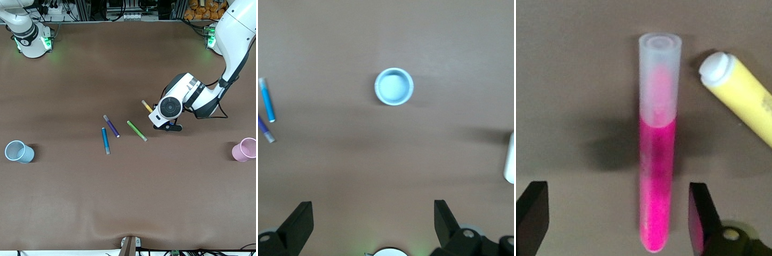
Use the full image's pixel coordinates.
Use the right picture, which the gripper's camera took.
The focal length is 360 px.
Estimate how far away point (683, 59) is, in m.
0.142
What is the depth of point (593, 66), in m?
0.147
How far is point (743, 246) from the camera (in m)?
0.108
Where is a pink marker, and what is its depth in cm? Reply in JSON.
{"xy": [656, 167], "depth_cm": 16.4}
